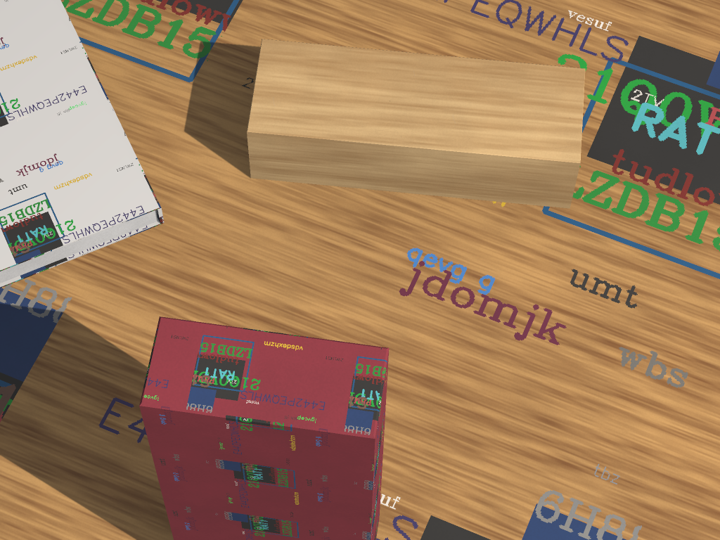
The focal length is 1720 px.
Who's closer to the camera, the block located at <416, 123> or the box located at <265, 432>? Answer in a sentence.
The block located at <416, 123> and the box located at <265, 432> differ in depth, and the closer of them is the box.

From the camera, how far is the point at <115, 408>? Answer in a sentence.
Looking through the camera, the point at <115, 408> is about 83.8cm away.

If I'm looking through this camera, how far away is the point at <386, 140>? Answer in a sentence.
Along the camera's viewing axis, the point at <386, 140> is 85.8cm out.

From where this photo was taken, how far away is the point at <9, 62>? Answer in a sentence.
The z-distance from the camera to the point at <9, 62> is 91.3cm.

What's the depth of the point at <14, 105> in this frame? Tell me briefly.
The point at <14, 105> is at a depth of 90.0cm.

What's the spatial distance between the block located at <416, 123> and the box located at <265, 432>? Answer in a sentence.
The box located at <265, 432> lies at a distance from the block located at <416, 123> of about 26.8cm.

From the point at <388, 497>, how far is the point at <618, 124>? Answer in a sentence.
The distance of the point at <388, 497> from the point at <618, 124> is about 24.5cm.

